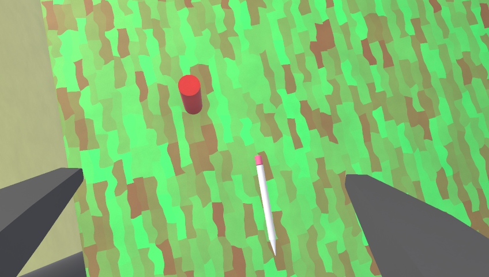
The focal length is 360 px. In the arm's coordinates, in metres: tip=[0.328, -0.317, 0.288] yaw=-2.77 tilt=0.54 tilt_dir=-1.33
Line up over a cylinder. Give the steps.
Cylinder: pixel (191, 93)
Spot straight below the gripper: (212, 191)
Error right in the picture ≈ -0.026 m
Error up in the picture ≈ 0.096 m
Picture right, in the arm's axes = (cos(yaw), sin(yaw)) = (cos(-2.77), sin(-2.77)) = (-0.932, -0.363)
Picture up, in the arm's axes = (-sin(yaw), cos(yaw)) = (0.363, -0.932)
Move = error right × picture right + error up × picture up = -0.026 × (-0.932, -0.363) + 0.096 × (0.363, -0.932) = (0.059, -0.080) m
New position = tip + move = (0.328, -0.317) + (0.059, -0.080) = (0.387, -0.397) m
Length of the move = √(0.059² + (-0.080)²) = 0.099 m
Lined up before moving (within 0.02 m)? 0.099 ≥ 0.02, so no
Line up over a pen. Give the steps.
Pen: pixel (266, 201)
Spot straight below the gripper: (212, 191)
Error right in the picture ≈ 0.063 m
Error up in the picture ≈ -0.012 m
Picture right, in the arm's axes = (cos(yaw), sin(yaw)) = (cos(-2.77), sin(-2.77)) = (-0.932, -0.363)
Picture up, in the arm's axes = (-sin(yaw), cos(yaw)) = (0.363, -0.932)
Move = error right × picture right + error up × picture up = 0.063 × (-0.932, -0.363) + (-0.012) × (0.363, -0.932) = (-0.063, -0.012) m
New position = tip + move = (0.328, -0.317) + (-0.063, -0.012) = (0.265, -0.329) m
Length of the move = √((-0.063)² + (-0.012)²) = 0.064 m
Lined up before moving (within 0.02 m)? 0.064 ≥ 0.02, so no
